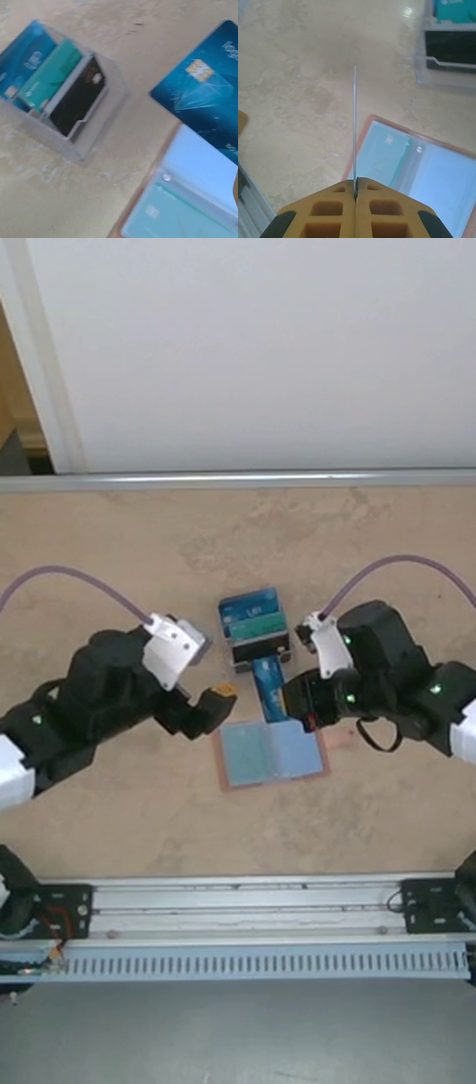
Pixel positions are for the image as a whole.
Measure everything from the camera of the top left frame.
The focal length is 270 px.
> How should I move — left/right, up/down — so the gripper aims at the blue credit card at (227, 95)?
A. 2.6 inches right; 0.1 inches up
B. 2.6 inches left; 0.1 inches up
A.
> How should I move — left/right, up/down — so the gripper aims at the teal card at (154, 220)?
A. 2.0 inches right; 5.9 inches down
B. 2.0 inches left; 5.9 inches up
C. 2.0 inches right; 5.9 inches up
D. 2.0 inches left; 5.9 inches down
A.
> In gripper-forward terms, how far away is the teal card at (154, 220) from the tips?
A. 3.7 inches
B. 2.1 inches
A.
